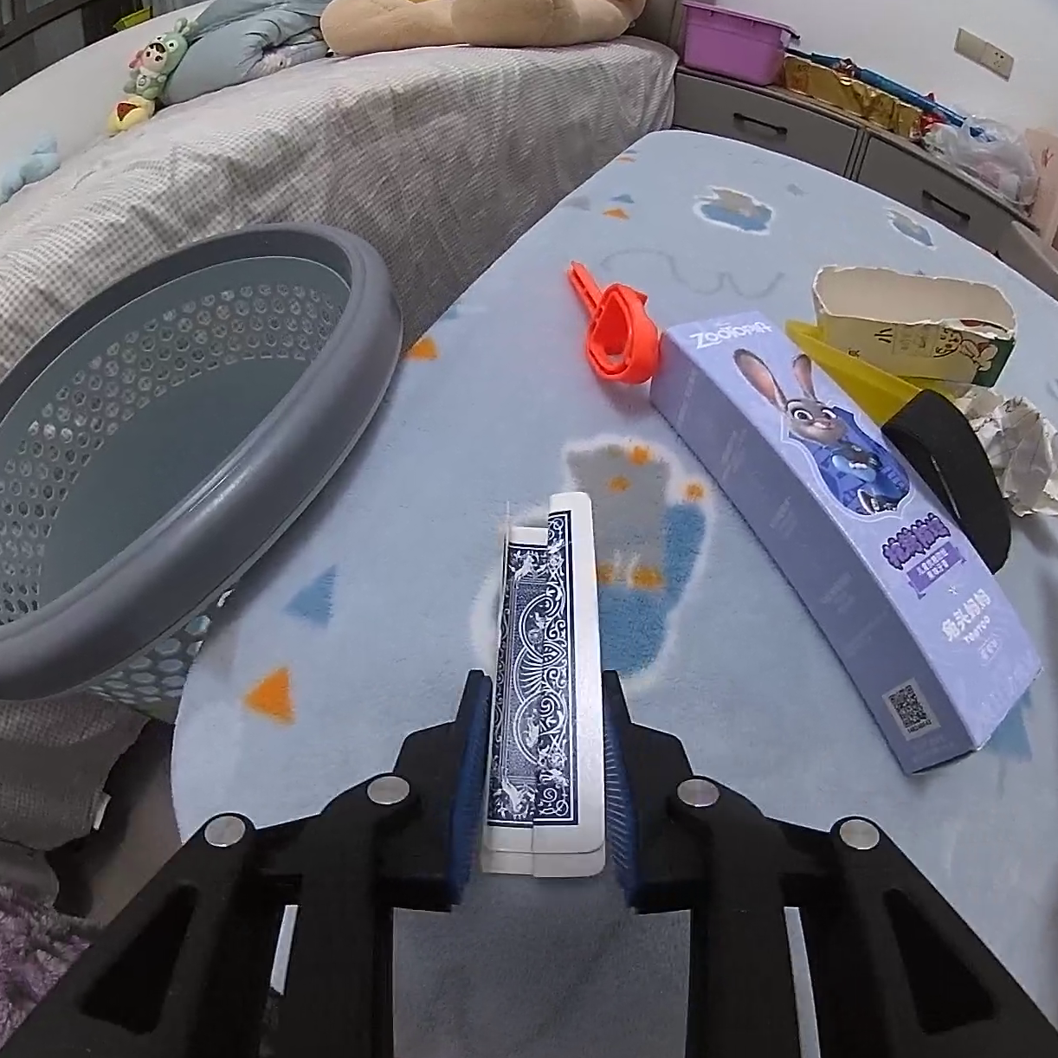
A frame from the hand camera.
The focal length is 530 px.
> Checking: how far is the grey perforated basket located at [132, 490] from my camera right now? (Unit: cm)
28.4 cm
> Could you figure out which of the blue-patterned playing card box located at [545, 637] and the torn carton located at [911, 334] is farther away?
the torn carton
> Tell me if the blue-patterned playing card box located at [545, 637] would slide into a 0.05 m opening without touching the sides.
yes
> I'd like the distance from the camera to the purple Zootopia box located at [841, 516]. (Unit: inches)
4.6 in
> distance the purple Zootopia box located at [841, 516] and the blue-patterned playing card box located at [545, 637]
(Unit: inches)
3.2 in
